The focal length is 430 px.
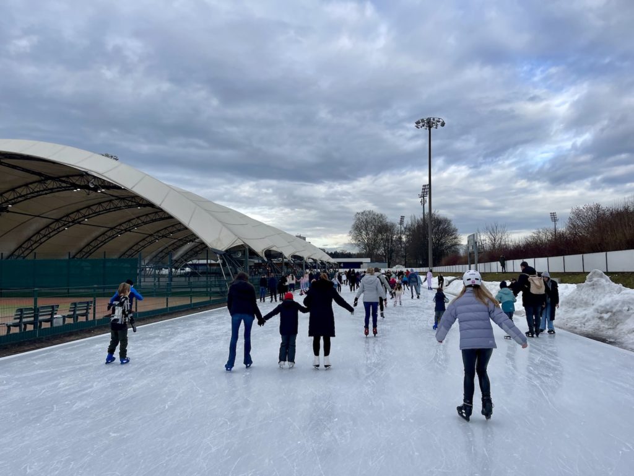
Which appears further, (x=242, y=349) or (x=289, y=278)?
(x=289, y=278)

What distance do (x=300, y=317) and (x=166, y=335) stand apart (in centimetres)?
565

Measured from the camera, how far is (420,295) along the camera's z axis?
2428 centimetres

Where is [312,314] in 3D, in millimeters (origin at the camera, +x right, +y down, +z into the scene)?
(-61, 1150, 6500)

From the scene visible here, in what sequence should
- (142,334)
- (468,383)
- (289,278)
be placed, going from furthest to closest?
(289,278)
(142,334)
(468,383)

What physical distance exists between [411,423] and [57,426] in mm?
3467

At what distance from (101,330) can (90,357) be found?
4.04 m

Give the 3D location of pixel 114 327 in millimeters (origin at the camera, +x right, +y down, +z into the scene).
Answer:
(-3272, 1448, 6996)

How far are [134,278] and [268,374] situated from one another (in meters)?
15.4

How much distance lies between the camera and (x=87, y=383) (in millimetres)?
5918

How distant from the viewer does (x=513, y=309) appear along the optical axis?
984cm

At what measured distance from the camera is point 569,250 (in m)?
27.9

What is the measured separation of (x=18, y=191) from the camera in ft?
83.8

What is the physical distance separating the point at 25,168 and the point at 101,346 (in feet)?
57.9

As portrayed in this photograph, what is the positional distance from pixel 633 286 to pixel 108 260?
21604 millimetres

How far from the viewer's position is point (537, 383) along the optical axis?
566cm

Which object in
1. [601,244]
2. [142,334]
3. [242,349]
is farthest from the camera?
[601,244]

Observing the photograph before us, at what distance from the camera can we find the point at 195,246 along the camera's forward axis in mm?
50688

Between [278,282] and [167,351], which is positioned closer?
[167,351]

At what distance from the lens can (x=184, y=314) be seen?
15594 millimetres

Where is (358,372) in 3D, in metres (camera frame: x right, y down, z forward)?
(0.61, 1.97, 6.33)

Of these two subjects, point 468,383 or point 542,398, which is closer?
point 468,383

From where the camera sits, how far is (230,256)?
2414 centimetres
